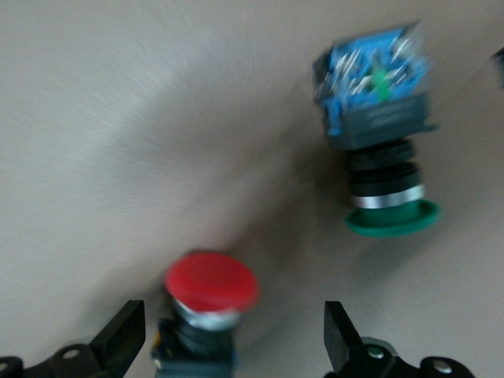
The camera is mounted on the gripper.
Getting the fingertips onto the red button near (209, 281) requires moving 0.4 inches to the left, 1.0 inches up and 1.1 inches back.
